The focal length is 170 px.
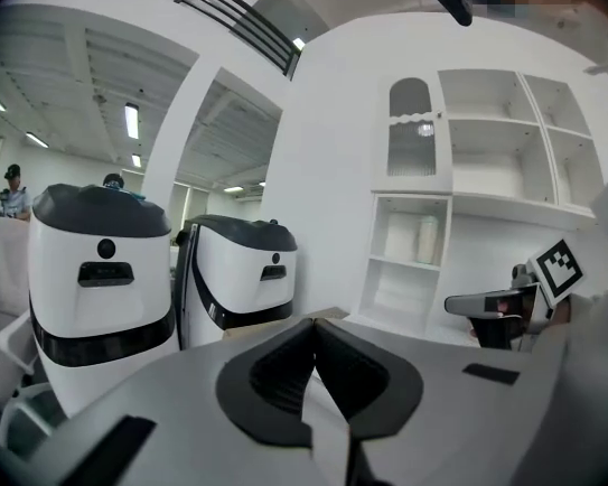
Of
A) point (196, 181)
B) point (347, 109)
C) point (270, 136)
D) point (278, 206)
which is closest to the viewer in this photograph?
point (347, 109)

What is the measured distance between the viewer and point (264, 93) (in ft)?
4.245

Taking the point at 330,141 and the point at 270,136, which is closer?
the point at 330,141

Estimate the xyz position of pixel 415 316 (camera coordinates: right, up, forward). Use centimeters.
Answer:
(50.0, -33.7, 64.1)

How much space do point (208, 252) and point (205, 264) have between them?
57 millimetres

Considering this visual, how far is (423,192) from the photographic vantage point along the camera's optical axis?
484mm

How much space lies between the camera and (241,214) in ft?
17.085

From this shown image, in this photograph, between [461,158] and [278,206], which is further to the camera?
[278,206]

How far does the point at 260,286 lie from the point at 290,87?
80.71 inches

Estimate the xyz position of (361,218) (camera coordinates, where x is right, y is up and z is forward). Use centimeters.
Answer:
(31.3, 13.2, 89.0)

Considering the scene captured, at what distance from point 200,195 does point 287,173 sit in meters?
5.059

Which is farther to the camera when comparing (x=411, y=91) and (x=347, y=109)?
(x=347, y=109)

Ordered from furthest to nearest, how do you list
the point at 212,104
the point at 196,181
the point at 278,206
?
the point at 196,181
the point at 212,104
the point at 278,206

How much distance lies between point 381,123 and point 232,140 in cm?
285.1

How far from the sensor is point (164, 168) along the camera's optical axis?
35.17 inches

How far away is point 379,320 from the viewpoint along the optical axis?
57.5 cm

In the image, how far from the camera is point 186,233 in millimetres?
794

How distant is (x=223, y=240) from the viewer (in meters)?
0.663

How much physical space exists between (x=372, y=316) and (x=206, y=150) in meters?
4.004

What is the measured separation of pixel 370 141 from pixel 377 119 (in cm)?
28.5

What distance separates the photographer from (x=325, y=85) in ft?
3.730

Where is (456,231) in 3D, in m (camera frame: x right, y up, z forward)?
(0.663, 0.047, 0.578)

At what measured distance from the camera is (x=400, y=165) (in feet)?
1.761
